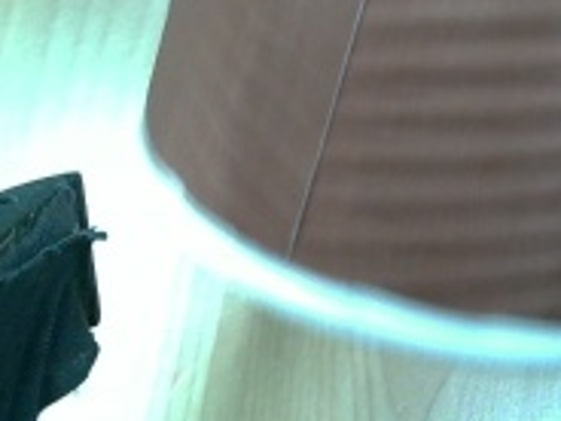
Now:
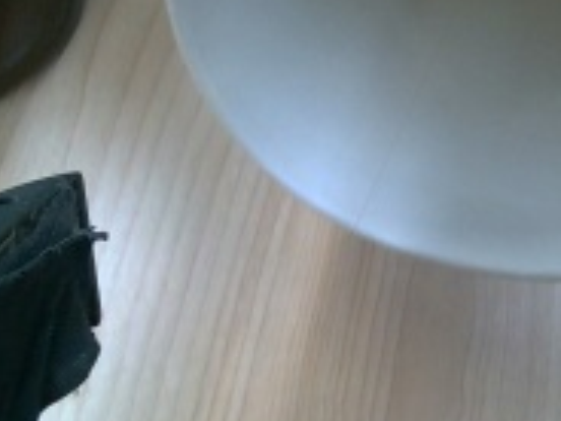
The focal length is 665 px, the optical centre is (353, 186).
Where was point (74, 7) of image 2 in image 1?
out of view
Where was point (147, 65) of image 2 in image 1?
out of view
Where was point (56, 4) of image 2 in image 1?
out of view
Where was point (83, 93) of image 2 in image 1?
out of view
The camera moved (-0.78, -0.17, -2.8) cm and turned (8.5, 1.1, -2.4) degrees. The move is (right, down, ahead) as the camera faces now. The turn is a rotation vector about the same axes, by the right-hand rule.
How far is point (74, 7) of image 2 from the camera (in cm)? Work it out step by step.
Match in image 1: out of view, so can't triangulate
Depth by eye: about 22.3 cm
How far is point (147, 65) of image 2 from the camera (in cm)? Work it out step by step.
Match in image 1: out of view, so can't triangulate
Depth by eye: about 21.9 cm
